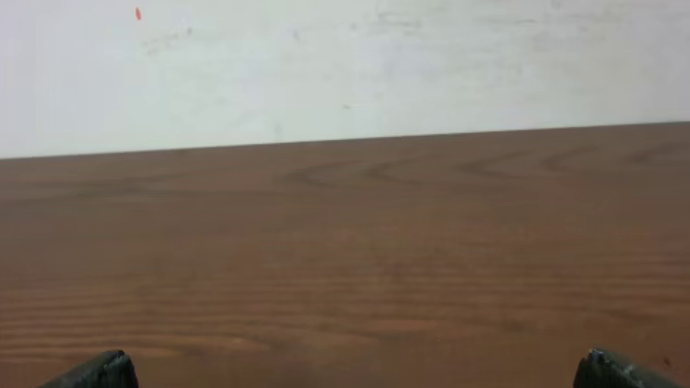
Find the difference in distance from the camera, point (354, 196) versus point (679, 355). (in inches) A rough figure will do. Answer in JSON. -> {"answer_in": 8}
What distance is point (12, 120) from the camera at? (in inches) A rough figure will do. Answer in JSON. -> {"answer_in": 23}
the depth at point (669, 250)? (in inches) A rough figure will do. Answer in JSON. -> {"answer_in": 15}
How far is point (654, 284) from me, looking through this camera? (in inches) A rough figure will do. Answer in JSON. -> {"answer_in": 14}
